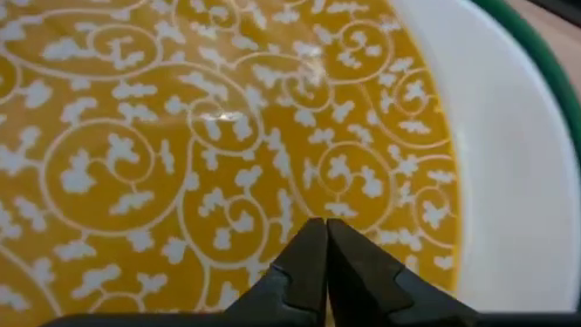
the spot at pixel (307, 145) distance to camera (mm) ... 129
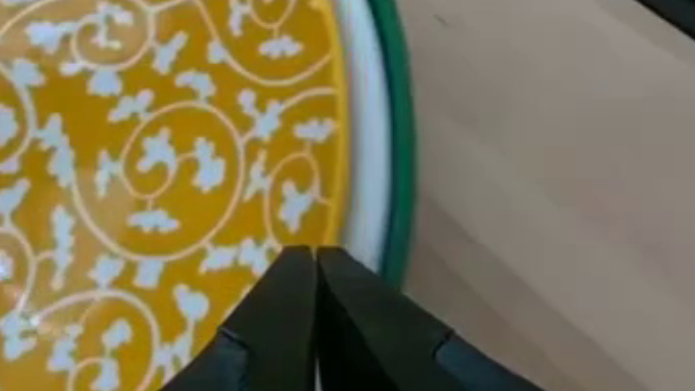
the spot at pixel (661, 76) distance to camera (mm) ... 158
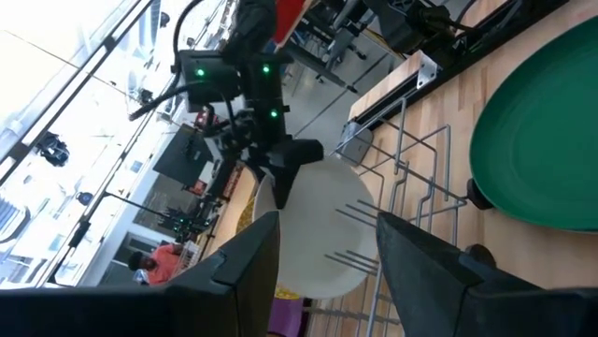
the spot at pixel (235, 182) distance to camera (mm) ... 3133
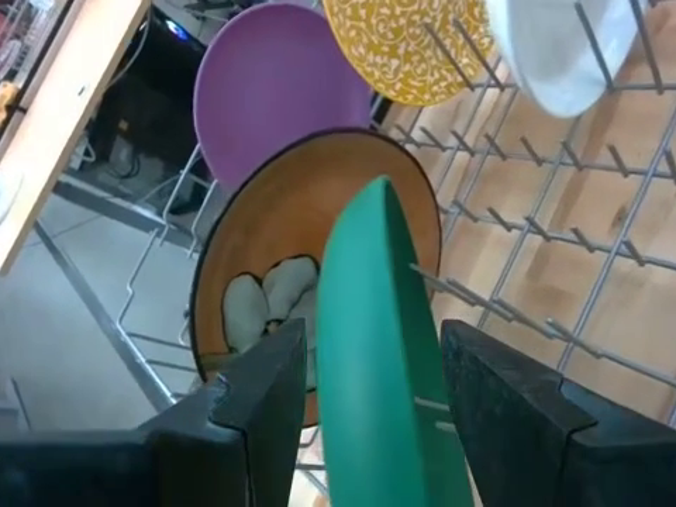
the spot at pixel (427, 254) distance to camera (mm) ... 364
